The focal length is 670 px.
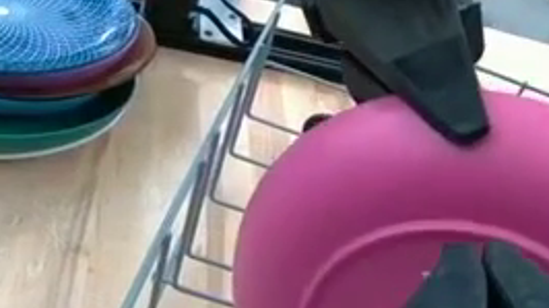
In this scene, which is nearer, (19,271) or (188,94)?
(19,271)

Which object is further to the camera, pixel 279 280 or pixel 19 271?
pixel 19 271

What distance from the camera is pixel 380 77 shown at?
0.228 metres

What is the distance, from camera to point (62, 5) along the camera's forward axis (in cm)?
67.4

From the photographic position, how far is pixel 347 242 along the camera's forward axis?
8.66 inches

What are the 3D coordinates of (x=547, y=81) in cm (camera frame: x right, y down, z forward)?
(45.0, -12.1, 104.9)

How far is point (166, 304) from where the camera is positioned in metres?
0.524

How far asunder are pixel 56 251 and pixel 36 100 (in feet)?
0.409

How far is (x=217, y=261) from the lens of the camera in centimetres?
57.0

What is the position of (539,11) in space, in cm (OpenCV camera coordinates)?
(150.0, -81.4, 361.5)

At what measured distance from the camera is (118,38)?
63.2 centimetres

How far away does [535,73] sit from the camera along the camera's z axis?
1.066 m

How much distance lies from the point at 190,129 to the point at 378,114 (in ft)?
1.613

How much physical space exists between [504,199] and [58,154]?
0.489m

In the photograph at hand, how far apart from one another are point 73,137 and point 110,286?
0.425 feet

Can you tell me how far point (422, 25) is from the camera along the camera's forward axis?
0.227m

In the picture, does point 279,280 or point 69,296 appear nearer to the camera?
point 279,280
